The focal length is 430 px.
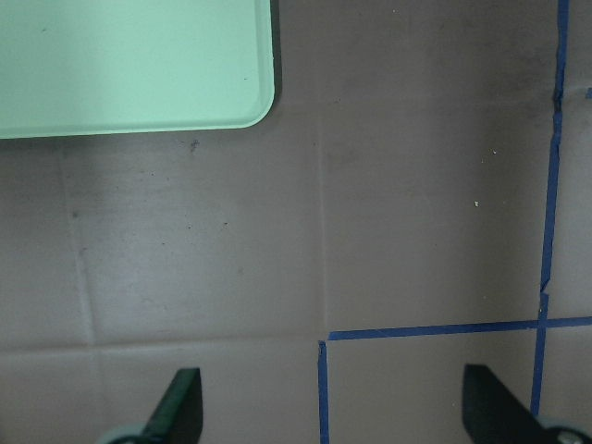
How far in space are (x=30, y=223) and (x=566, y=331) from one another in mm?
569

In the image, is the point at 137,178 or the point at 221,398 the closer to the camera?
the point at 137,178

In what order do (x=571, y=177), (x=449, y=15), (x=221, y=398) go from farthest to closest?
(x=221, y=398), (x=571, y=177), (x=449, y=15)

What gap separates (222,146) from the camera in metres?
0.412

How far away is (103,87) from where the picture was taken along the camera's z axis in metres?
0.396

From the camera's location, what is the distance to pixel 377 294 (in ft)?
1.475

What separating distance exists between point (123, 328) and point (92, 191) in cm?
14.7

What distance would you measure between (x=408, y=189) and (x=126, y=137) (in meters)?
0.277

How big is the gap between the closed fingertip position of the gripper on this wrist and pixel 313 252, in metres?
0.279

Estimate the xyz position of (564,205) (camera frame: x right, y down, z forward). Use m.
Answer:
(0.271, -0.018, 0.434)

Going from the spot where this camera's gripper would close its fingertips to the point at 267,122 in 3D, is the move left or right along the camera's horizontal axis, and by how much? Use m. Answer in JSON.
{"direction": "left", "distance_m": 0.040}

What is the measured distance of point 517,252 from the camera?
0.443 metres

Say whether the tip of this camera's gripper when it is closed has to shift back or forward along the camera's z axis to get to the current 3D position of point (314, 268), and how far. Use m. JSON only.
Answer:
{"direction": "forward", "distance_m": 0.281}

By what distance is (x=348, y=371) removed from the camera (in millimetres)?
467

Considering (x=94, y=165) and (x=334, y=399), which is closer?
(x=94, y=165)

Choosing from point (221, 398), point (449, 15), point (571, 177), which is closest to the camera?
point (449, 15)

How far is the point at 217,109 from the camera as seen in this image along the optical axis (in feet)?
1.325

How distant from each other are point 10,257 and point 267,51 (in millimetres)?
326

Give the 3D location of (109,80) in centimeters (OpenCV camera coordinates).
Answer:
(-17.3, -13.2, 39.5)

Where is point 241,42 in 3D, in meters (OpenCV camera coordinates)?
(-0.050, -0.166, 0.392)

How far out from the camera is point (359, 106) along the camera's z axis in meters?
0.408

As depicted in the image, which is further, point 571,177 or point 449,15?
point 571,177

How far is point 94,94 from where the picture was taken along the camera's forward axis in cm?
39.7

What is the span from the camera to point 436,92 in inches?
16.02

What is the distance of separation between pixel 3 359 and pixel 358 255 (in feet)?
1.282

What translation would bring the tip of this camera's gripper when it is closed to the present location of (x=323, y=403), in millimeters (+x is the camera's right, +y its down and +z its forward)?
(17, 142, 315)

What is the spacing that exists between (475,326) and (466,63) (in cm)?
26.9
